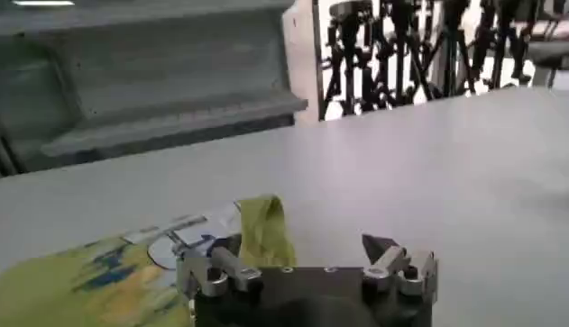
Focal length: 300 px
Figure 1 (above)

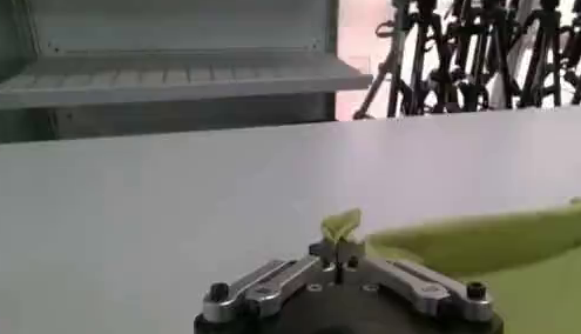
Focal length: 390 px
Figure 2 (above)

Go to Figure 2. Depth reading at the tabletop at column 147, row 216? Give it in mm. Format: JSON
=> {"estimate_mm": 337}
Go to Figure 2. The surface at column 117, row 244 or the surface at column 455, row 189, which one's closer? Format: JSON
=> {"estimate": "surface at column 117, row 244"}
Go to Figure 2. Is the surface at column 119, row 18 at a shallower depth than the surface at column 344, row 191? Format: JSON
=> {"estimate": false}
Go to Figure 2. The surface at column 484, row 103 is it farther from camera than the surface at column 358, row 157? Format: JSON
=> {"estimate": true}
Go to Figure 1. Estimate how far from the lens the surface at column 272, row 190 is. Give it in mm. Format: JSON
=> {"estimate_mm": 385}
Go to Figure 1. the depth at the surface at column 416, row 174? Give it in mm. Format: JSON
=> {"estimate_mm": 386}
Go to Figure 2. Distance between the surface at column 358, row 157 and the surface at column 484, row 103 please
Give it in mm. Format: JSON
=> {"estimate_mm": 1165}
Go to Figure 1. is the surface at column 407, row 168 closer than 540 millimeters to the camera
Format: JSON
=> {"estimate": true}
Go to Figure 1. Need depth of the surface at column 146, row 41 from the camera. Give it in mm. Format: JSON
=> {"estimate_mm": 1225}
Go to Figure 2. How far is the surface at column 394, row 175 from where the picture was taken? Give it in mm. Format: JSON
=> {"estimate_mm": 406}
